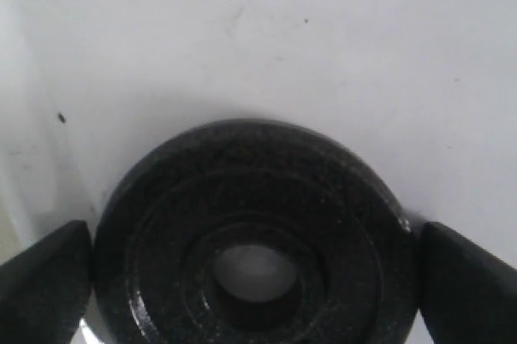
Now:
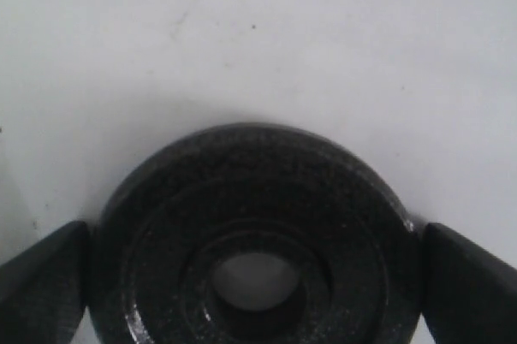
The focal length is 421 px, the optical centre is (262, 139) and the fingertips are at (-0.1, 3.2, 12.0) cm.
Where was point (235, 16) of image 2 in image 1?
[287, 14]
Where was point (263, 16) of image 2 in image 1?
[313, 13]
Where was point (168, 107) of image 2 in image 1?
[219, 102]
